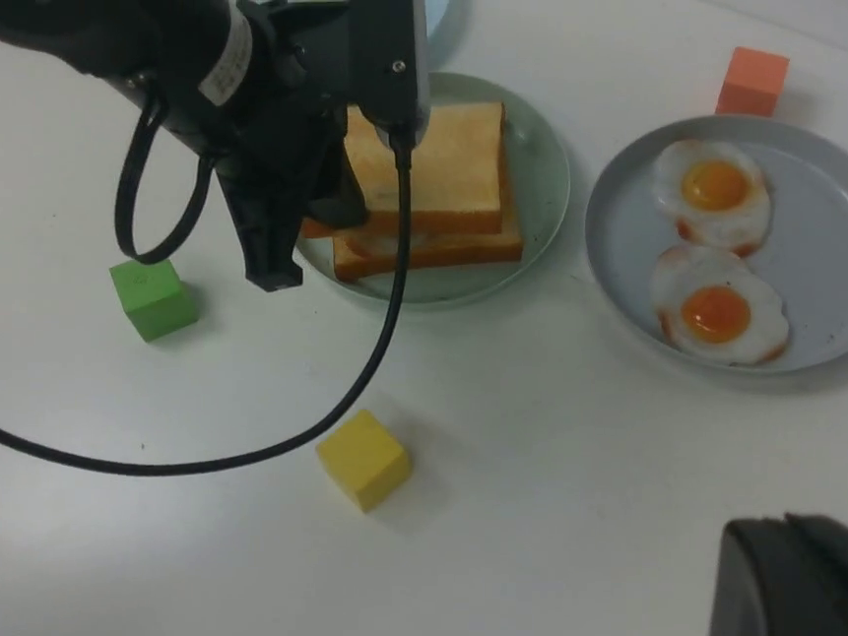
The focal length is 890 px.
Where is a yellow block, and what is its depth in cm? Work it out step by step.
Pixel: (363, 456)
Endpoints: (337, 429), (392, 490)
Size in pixels = sqrt((392 - 337)^2 + (490 - 429)^2) = 82 px
Real size: about 4.4 cm
Distance from the camera = focal length * real size / size in pixels = 890 * 4.4 / 82 = 47.8 cm
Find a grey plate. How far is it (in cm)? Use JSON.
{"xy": [832, 257], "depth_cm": 54.0}
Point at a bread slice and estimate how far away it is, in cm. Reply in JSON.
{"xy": [456, 163], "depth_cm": 53.9}
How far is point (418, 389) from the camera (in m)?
0.520
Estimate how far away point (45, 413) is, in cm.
52.8
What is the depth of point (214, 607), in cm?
46.8
